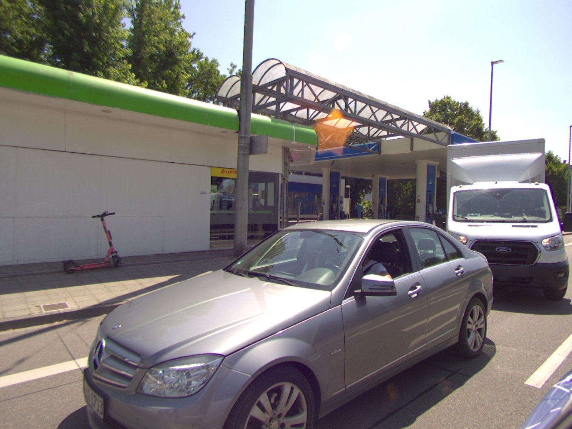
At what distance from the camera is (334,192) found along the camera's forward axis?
32.8 metres

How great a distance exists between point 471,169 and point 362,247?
530 centimetres

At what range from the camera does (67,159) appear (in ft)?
26.0

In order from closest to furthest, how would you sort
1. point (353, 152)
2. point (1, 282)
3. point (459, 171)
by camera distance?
1. point (1, 282)
2. point (459, 171)
3. point (353, 152)

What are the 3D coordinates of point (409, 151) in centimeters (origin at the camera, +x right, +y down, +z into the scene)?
(749, -369, 2169)

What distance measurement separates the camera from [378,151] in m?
22.4

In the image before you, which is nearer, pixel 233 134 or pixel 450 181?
pixel 450 181

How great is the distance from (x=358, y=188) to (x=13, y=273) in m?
46.4

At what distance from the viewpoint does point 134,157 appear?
889 cm

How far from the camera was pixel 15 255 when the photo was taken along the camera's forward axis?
24.2 feet

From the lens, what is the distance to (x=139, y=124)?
29.3 feet

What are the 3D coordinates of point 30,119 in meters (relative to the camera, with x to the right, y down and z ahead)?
(-5.42, -1.94, 7.42)

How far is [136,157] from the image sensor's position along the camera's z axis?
892 centimetres

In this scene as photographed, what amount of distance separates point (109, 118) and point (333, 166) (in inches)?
928

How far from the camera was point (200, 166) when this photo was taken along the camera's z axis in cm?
1015

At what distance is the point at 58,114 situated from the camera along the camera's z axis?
776 centimetres

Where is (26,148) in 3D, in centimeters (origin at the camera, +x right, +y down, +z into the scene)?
(-550, -135, 742)

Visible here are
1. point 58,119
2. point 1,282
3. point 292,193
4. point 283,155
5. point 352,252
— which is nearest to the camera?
point 352,252

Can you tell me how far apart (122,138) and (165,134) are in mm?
1127

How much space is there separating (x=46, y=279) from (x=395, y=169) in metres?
29.5

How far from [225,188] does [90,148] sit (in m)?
3.82

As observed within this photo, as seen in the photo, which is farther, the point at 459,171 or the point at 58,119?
the point at 459,171

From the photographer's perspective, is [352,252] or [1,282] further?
[1,282]
